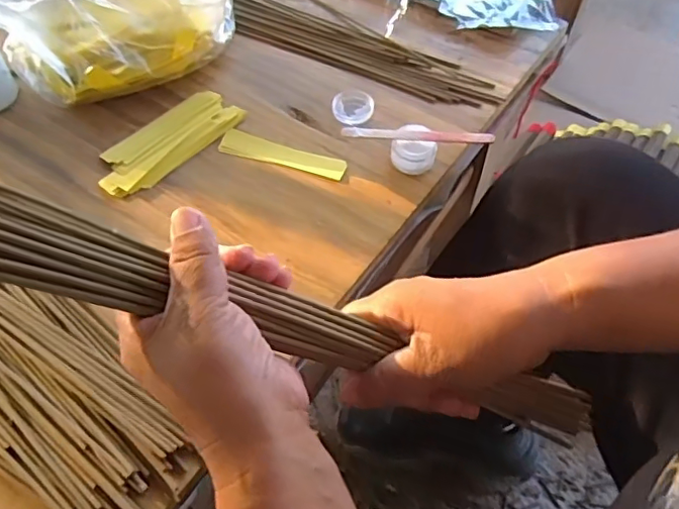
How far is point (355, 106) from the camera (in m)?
0.520
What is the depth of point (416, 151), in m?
0.461
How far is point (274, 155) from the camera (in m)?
0.489
